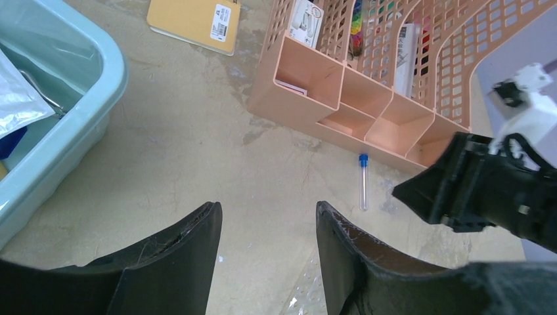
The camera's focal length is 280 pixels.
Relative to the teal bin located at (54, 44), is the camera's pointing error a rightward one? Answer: yes
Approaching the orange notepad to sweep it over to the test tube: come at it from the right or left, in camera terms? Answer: left
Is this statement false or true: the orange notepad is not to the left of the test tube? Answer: false
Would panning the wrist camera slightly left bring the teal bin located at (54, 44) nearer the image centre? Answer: yes
